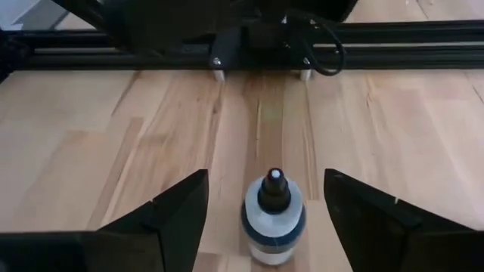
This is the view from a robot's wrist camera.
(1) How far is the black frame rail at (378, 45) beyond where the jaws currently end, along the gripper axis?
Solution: 25.1 centimetres
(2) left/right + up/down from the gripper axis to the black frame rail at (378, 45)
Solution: Right 16.6 centimetres, up 5.6 centimetres
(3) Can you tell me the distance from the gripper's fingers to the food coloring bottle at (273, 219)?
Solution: 1.9 centimetres
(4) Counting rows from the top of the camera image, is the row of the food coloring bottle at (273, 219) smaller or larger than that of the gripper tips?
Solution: Larger
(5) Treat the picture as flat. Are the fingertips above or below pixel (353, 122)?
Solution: Below
